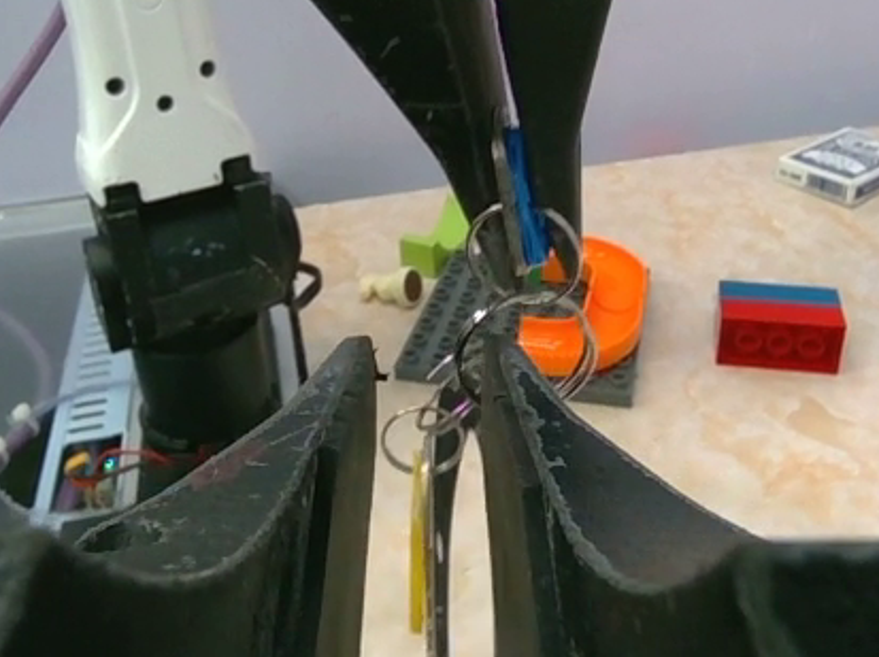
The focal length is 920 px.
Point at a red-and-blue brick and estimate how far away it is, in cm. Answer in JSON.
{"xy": [782, 326], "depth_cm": 48.5}
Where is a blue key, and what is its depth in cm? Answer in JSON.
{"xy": [520, 194], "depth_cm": 13.8}
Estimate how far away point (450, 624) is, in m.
0.358
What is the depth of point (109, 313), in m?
0.386
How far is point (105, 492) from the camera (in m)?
0.429
